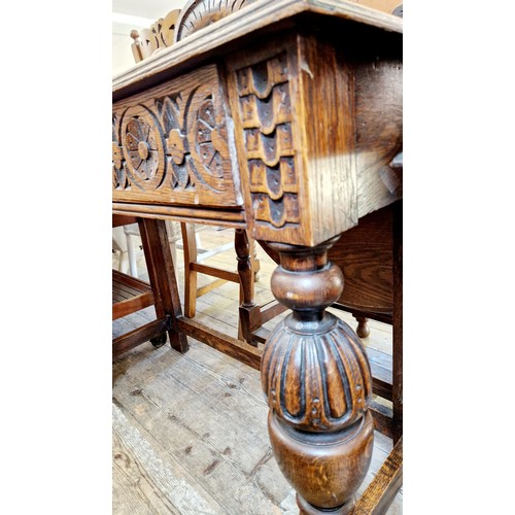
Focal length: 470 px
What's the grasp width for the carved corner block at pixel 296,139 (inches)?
The carved corner block at pixel 296,139: about 3.2 inches.
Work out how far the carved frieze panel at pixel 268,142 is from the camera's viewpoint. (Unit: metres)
0.334 metres.
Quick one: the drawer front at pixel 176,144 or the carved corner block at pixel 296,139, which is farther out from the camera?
the drawer front
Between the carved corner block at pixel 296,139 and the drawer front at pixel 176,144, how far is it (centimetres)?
Around 12.3 centimetres, point to point.
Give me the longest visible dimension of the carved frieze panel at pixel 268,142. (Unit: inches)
Looks like 5.0 inches.
